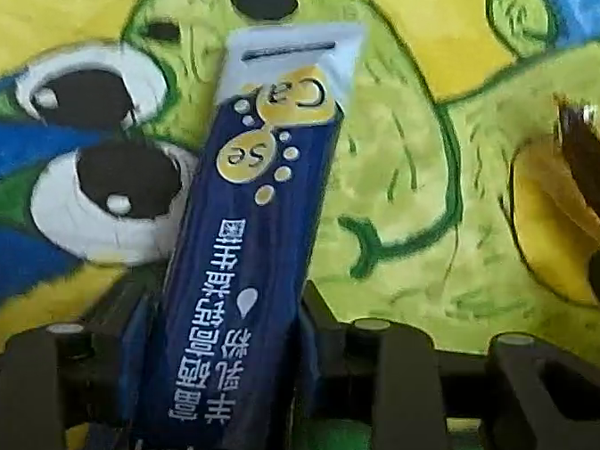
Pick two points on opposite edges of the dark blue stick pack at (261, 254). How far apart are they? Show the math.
Physical span ≈ 2.9 cm
Edges: (179, 235), (306, 265)
Apparent span = √((306 - 179)² + (265 - 235)²) = 130 px
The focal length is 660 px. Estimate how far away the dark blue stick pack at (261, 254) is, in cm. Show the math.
Distance = focal length · physical span / apparent span = 660 · 2.9 / 130 = 14.7 cm
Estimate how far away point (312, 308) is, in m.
0.130
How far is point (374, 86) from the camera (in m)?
0.226
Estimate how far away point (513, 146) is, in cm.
21.3
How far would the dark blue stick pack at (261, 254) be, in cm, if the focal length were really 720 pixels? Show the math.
Distance = focal length · physical span / apparent span = 720 · 2.9 / 130 = 16.1 cm
